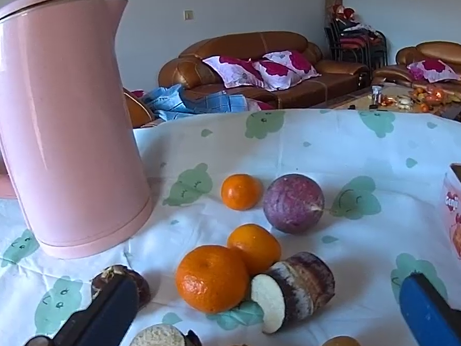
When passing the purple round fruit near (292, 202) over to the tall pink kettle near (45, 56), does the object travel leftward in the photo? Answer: yes
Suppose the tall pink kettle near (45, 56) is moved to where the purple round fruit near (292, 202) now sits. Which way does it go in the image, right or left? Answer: right
